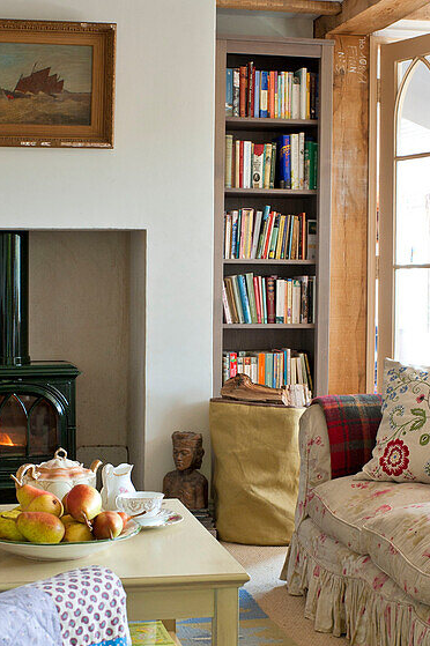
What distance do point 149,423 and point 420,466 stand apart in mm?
1911

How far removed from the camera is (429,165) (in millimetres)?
5029

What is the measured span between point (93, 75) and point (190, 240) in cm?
84

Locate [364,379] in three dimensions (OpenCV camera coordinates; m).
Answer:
(0.78, 0.29, 5.51)

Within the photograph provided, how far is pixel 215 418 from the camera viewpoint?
4816mm

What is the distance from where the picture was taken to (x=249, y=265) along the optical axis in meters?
5.50

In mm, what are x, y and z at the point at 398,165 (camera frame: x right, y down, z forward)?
(901, -769, 5272)

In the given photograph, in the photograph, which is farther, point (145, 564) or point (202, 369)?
point (202, 369)

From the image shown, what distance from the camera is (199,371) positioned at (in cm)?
502

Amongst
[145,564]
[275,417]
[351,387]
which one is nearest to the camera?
[145,564]

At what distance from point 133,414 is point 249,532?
99cm

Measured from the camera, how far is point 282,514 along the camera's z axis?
4647mm

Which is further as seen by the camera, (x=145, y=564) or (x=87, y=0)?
(x=87, y=0)

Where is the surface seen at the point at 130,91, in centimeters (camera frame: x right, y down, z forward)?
(-38, -103, 493)

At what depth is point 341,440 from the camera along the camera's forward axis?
11.8 ft

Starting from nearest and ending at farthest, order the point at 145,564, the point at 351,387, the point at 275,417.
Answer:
the point at 145,564 < the point at 275,417 < the point at 351,387

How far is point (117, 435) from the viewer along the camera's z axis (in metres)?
5.43

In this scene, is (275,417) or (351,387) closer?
(275,417)

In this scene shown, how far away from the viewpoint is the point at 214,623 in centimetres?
220

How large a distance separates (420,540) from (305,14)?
361 cm

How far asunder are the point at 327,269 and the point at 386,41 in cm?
130

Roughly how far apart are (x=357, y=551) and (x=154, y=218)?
227 cm

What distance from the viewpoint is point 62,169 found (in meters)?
4.87
